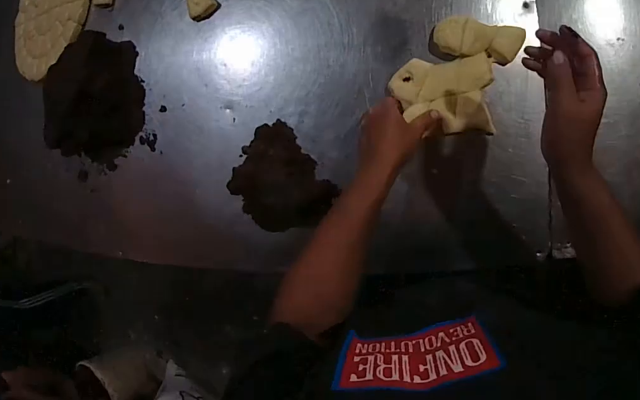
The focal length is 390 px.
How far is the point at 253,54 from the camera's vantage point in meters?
0.591

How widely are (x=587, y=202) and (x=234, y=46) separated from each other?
557 millimetres

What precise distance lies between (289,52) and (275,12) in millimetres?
76

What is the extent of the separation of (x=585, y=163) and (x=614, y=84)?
0.276 m

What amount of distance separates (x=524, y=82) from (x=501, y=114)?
0.210 feet

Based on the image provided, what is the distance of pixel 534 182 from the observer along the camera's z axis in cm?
52.7

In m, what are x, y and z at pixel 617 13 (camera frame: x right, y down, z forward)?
(0.460, -0.284, 0.421)

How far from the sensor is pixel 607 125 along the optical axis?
0.466 meters

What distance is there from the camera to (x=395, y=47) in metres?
0.533

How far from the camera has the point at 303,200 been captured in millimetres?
612

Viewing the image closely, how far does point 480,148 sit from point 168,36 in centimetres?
56.6

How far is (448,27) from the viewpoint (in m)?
0.498

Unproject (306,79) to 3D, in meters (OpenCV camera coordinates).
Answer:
(-0.024, -0.184, 0.577)

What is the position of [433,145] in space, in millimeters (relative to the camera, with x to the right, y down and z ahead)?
(159, -76, 524)

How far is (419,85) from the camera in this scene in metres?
0.510

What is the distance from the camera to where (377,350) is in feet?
1.116

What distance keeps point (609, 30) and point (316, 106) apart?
487 millimetres

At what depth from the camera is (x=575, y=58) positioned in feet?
0.928
